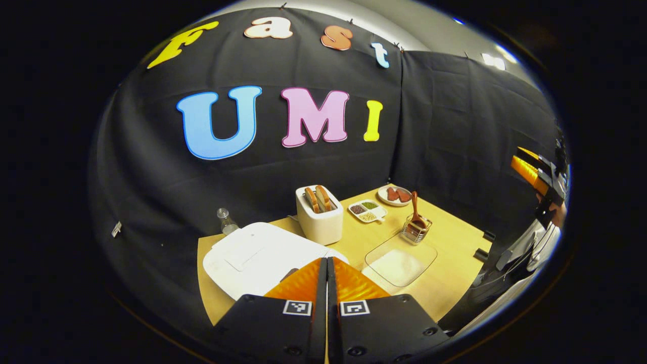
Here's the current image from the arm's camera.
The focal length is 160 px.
### I'd like the distance from the camera to pixel (299,291).
78 millimeters

### As seen in the photo, which lies farther from the camera: pixel (303,75) or pixel (371,78)?
pixel (371,78)

### Report the point-to-point distance between pixel (303,75) and pixel (299,211).
661 millimeters

### For the log: distance between pixel (371,78) and pixel (428,142)?
679 millimeters

### Need depth of pixel (269,218) from the camera.
768 millimeters

### What is the depth value of pixel (314,235)?
525 millimeters

### What distance separates pixel (428,142) from the camera?
1011 millimeters

### Quick sanity check: pixel (299,211) more than 800 millimeters out from the camera?
no

